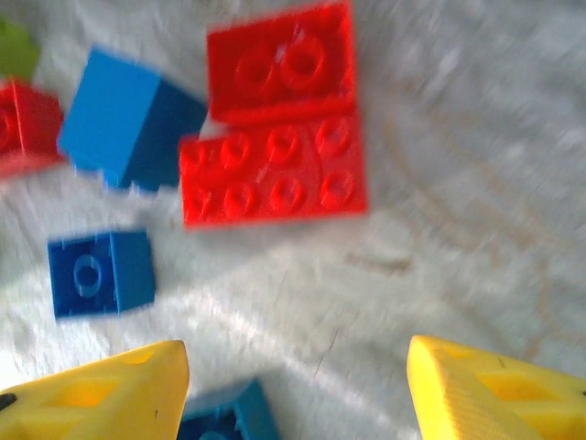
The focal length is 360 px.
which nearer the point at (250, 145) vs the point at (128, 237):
The point at (250, 145)
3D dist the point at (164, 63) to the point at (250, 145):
6.9 cm
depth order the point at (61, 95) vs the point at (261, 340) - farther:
The point at (61, 95)
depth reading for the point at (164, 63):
15.1 cm
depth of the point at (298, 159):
11.2 cm
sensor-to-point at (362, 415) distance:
12.5 cm
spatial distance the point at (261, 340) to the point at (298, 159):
7.1 cm
